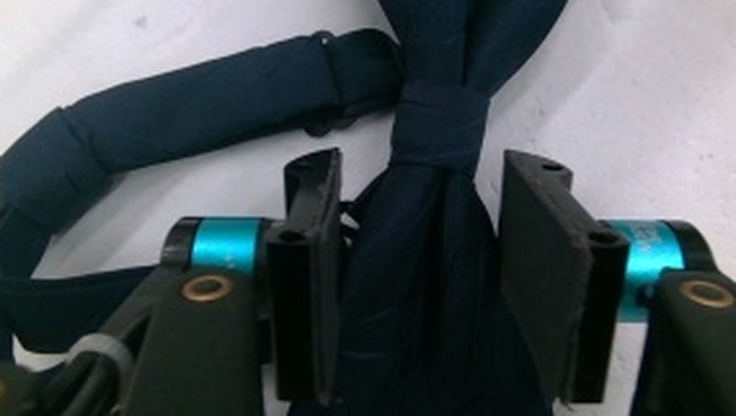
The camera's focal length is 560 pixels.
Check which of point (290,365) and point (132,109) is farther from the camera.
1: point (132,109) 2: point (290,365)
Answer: 1
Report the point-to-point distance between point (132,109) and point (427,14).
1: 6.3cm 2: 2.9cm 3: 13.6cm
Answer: 1
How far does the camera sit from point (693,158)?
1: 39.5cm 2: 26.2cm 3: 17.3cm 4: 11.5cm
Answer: 4
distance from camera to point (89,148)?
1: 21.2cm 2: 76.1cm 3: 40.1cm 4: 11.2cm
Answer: 4
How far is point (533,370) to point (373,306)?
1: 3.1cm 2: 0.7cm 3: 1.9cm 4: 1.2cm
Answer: 1
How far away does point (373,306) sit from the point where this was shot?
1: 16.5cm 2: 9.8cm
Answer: 2
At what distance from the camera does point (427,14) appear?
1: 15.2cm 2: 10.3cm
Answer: 2
